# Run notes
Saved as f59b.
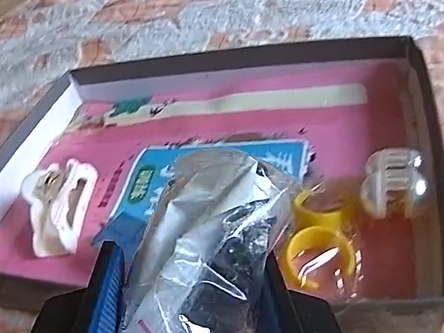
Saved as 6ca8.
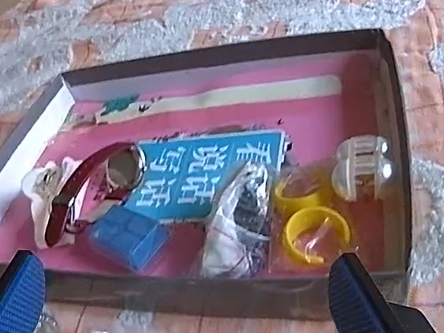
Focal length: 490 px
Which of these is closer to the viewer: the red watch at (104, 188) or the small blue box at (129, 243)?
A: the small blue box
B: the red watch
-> A
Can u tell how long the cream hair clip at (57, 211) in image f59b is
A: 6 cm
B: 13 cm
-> A
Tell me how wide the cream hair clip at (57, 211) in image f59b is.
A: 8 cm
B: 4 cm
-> B
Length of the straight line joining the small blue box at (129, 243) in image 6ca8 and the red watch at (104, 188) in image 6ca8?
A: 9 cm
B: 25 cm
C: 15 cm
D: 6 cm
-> A
